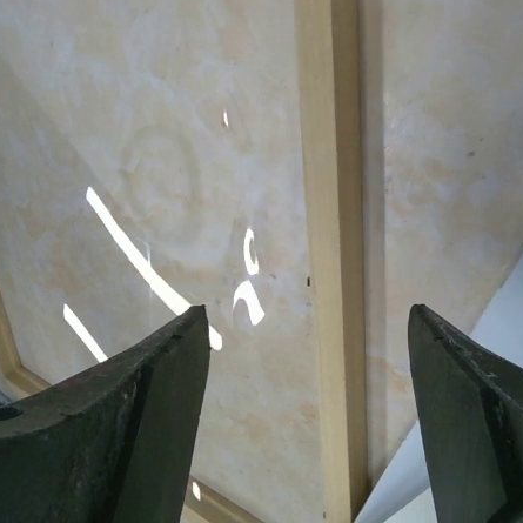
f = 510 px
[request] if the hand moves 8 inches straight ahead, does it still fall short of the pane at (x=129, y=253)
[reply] No.
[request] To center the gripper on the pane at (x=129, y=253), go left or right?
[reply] left
